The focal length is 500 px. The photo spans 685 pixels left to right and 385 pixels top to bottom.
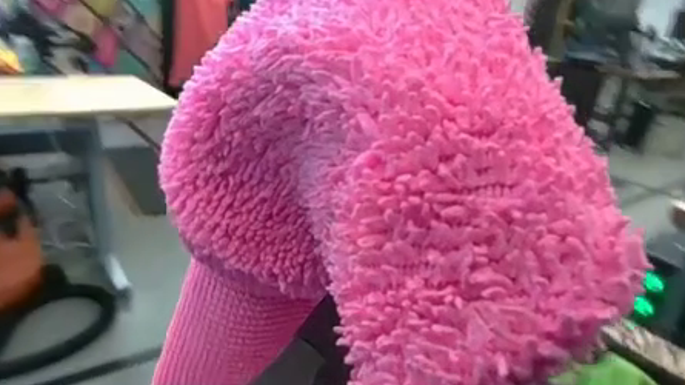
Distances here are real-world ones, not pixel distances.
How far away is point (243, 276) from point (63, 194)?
3.010 m

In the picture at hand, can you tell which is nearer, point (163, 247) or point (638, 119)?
point (163, 247)

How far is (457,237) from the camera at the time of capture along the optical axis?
0.069 meters

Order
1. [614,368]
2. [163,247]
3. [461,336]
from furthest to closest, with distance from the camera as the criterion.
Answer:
[163,247]
[614,368]
[461,336]

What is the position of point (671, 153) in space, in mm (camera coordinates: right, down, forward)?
(3440, -407, 5278)

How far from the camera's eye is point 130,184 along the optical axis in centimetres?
338.2

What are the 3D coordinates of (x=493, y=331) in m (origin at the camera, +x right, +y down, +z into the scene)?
(0.019, 0.018, 0.064)

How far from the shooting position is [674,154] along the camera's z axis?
207.26 inches

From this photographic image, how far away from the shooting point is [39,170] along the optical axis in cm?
247.2

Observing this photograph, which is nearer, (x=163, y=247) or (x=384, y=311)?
(x=384, y=311)

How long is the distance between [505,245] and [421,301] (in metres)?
0.014

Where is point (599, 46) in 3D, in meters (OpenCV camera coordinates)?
(2.754, -1.556, 5.453)

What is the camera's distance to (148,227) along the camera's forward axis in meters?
2.876

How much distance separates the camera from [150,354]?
1.905 meters

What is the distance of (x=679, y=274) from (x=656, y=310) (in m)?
0.191

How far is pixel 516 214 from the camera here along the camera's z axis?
0.069 metres

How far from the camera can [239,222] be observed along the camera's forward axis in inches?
3.82

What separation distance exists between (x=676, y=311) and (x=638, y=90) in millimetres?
4291

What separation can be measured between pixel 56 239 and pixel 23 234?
41.8 centimetres

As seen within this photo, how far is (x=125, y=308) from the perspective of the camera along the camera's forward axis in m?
2.144

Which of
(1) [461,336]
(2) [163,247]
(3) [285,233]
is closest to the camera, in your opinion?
(1) [461,336]

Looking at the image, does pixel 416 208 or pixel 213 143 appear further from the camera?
pixel 213 143

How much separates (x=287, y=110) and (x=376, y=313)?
0.039 m
